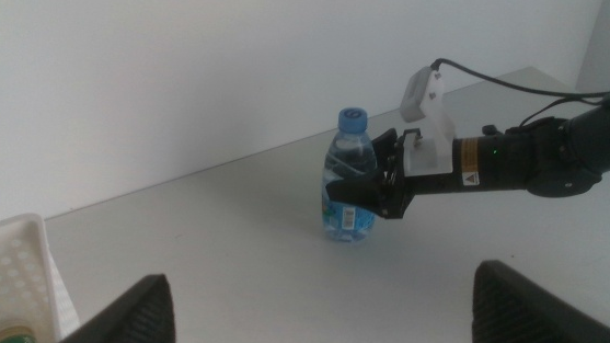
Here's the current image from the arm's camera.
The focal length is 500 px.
The image puts point [76, 61] at a depth of 580 mm.
Measured in 3D, the distance from point [554, 52] to point [187, 159] is 723 mm.
Point [377, 73] is at a depth of 790 mm.
The distance separating point [555, 265] and point [76, 61] is roughly 602 mm.
As far as I can tell, point [555, 265] is 572 mm from the camera.
The vector from point [95, 105] to point [377, 73] has a length of 417 mm.
Along the camera's viewing axis, point [95, 105] is 620 mm out.
From where the picture was taken, point [187, 159] is about 725 mm away.
